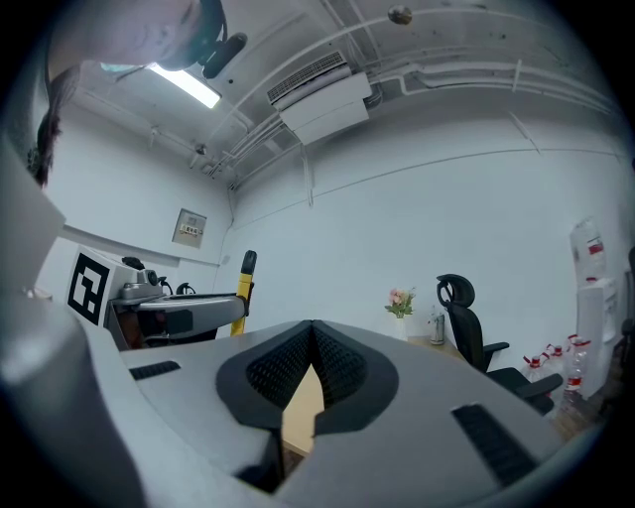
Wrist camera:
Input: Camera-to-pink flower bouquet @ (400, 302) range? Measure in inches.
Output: Roughly 25 inches
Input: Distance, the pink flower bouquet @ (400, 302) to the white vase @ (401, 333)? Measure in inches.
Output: Roughly 6 inches
